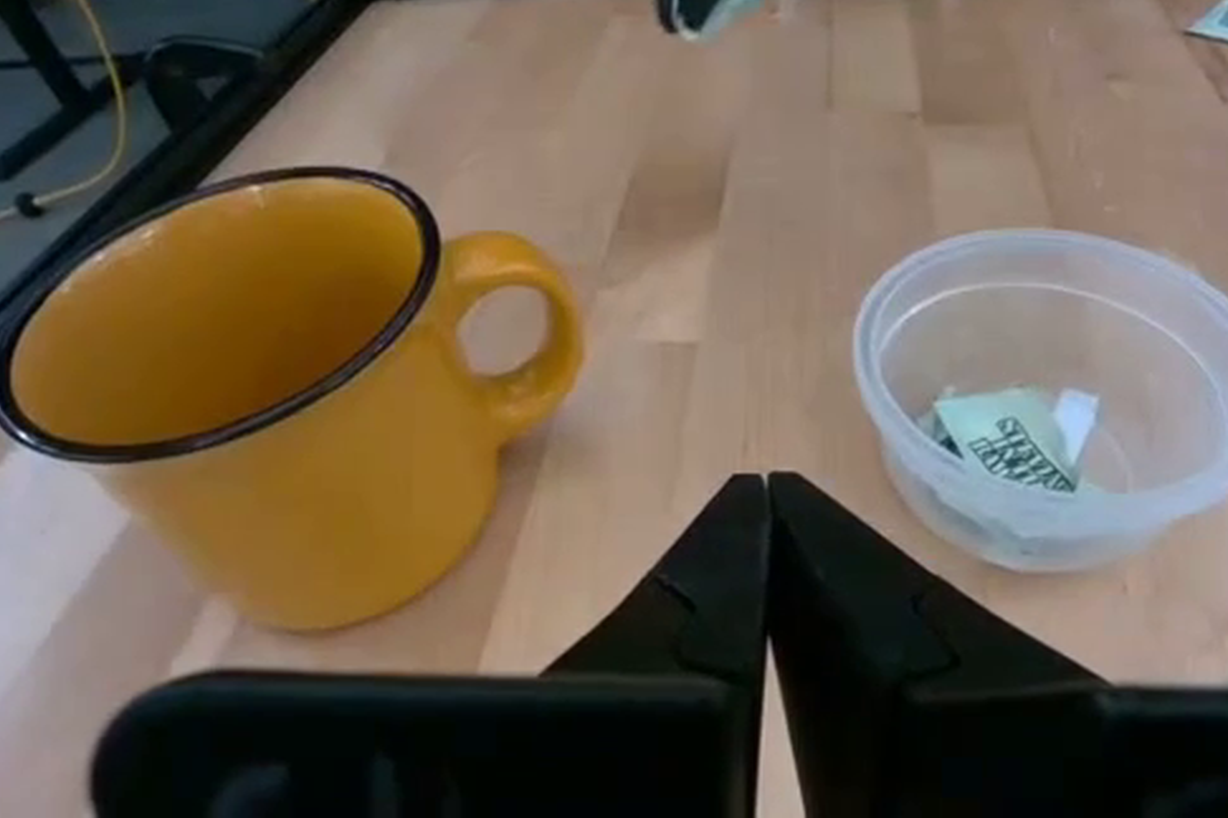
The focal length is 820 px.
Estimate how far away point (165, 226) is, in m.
0.240
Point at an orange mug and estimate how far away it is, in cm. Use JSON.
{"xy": [229, 363], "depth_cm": 26.1}
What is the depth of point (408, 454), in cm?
21.8
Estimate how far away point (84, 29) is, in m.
2.962
